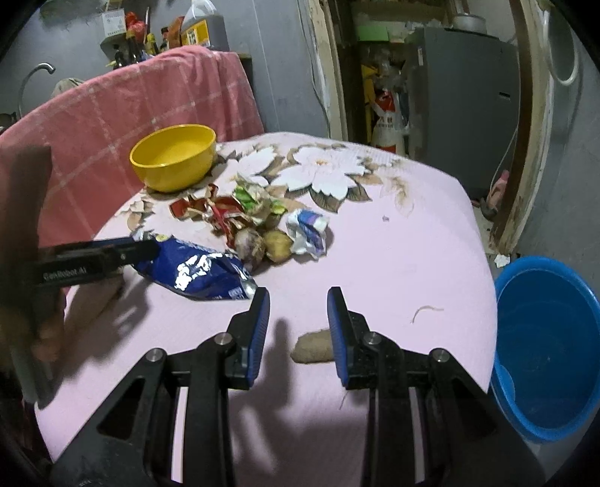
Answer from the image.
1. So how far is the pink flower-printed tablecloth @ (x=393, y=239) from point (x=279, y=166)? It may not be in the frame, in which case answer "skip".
17.4 centimeters
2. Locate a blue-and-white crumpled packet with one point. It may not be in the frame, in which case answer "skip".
(x=308, y=232)
